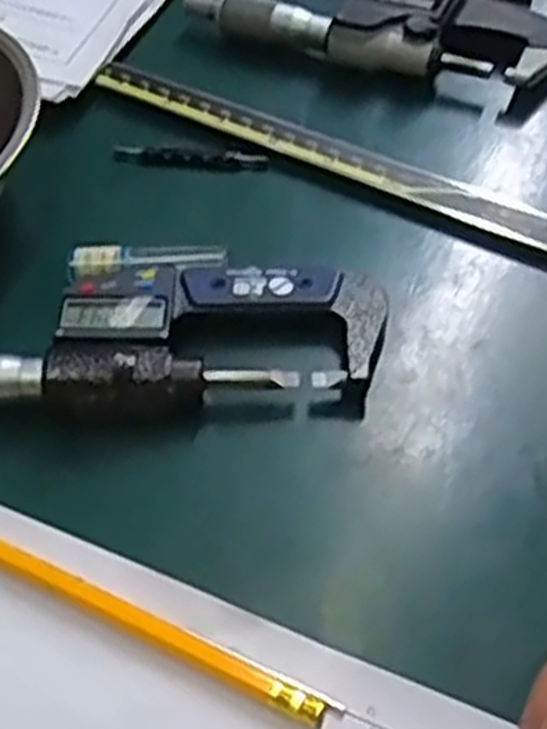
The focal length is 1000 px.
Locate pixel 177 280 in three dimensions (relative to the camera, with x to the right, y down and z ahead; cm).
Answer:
(-3.3, -2.9, 34.3)

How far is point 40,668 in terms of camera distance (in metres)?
0.28

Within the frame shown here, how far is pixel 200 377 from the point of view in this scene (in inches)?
12.58

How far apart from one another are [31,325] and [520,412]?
191 mm

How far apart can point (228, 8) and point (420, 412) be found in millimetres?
210

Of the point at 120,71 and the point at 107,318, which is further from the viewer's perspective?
the point at 120,71

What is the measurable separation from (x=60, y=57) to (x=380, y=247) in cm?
16.5

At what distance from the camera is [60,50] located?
0.42m

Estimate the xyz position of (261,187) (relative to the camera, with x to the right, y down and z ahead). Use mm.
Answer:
(-5, -69, 388)

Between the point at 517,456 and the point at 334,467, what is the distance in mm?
57

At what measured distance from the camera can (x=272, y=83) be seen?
1.423ft

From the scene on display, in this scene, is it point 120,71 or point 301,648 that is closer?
point 301,648

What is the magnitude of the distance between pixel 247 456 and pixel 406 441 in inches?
2.02

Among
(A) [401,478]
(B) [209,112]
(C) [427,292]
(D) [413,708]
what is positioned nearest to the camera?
(D) [413,708]

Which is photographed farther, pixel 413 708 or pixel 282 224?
pixel 282 224

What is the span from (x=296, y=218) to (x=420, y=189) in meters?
0.05

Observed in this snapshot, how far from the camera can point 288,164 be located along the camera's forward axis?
38.8 centimetres

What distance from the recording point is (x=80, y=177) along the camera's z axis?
398 millimetres

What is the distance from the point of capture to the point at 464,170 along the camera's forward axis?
1.294 ft

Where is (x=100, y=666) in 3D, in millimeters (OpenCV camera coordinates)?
(-48, 84, 275)

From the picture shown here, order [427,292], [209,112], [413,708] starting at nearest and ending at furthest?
[413,708] < [427,292] < [209,112]

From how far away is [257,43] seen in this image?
1.417ft

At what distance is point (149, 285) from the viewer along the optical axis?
0.34m
